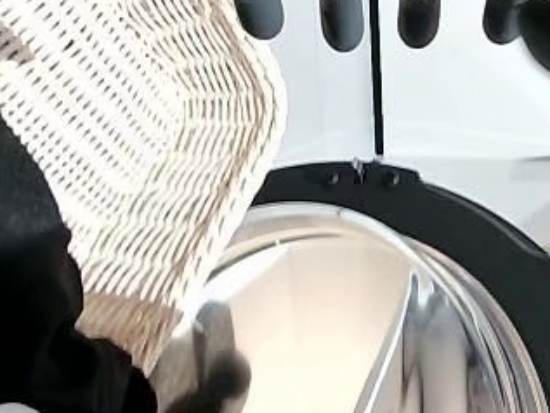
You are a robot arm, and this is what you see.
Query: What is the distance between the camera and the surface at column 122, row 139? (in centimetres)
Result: Around 32.5 centimetres.
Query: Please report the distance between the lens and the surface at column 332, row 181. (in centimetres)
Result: Looks like 46.6 centimetres.
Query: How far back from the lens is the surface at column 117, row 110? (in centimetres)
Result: Somewhere near 31.9 centimetres.
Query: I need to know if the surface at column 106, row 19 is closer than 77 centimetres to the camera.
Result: yep
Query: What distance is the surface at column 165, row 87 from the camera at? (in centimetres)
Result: Around 33.5 centimetres.
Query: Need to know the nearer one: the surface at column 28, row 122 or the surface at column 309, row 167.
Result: The surface at column 28, row 122.
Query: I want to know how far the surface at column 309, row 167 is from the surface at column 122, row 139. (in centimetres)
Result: roughly 19.5 centimetres
